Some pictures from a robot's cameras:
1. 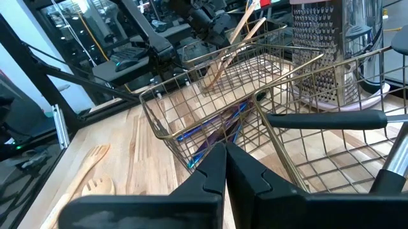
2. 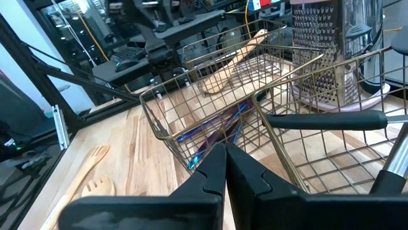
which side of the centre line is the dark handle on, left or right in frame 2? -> Right
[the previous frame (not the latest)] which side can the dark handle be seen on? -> Right
